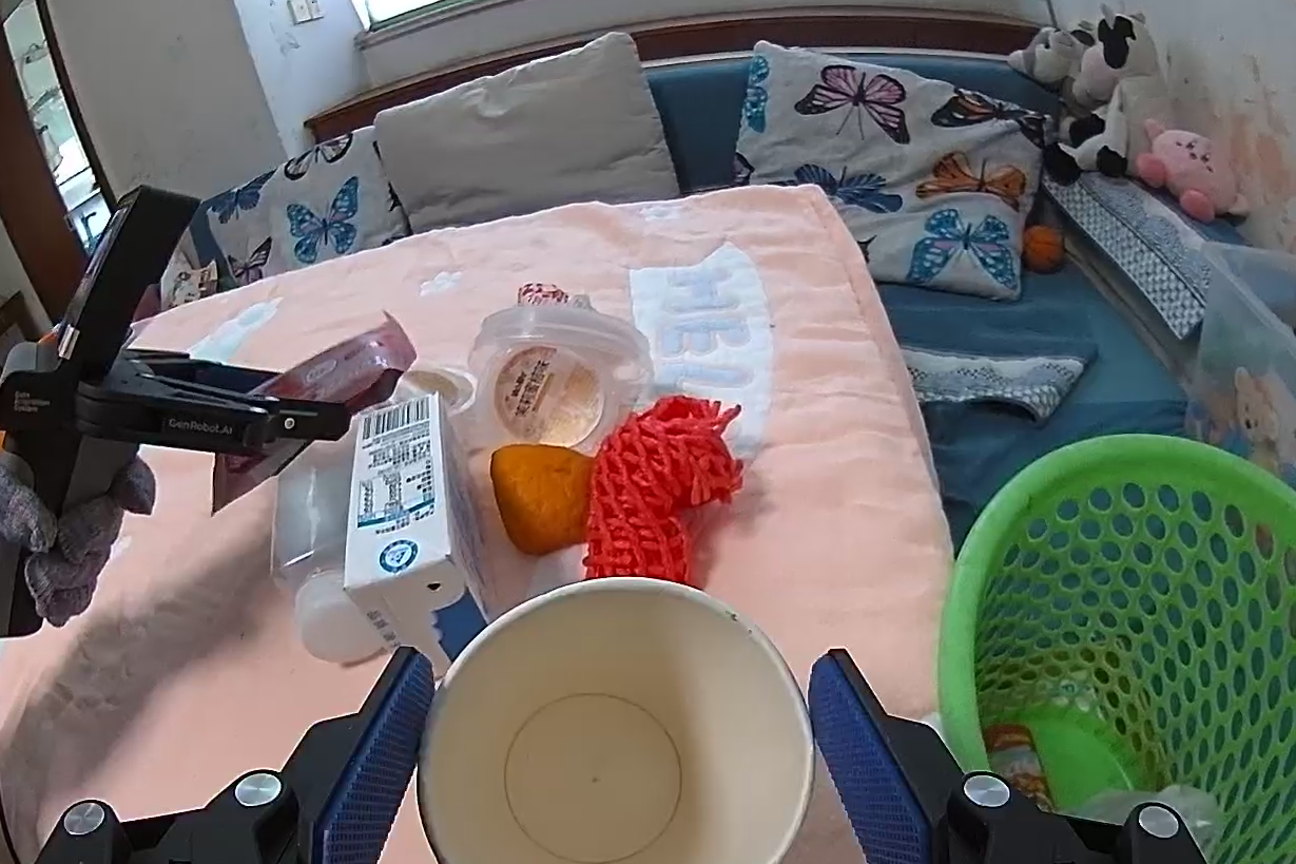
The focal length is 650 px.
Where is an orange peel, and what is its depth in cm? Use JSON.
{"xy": [538, 496], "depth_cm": 28.3}
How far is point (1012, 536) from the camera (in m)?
0.243
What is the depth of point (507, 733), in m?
0.109
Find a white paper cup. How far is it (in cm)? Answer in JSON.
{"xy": [606, 760], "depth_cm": 11.5}
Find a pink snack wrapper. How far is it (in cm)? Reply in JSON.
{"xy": [348, 364], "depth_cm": 30.2}
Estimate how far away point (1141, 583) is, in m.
0.285
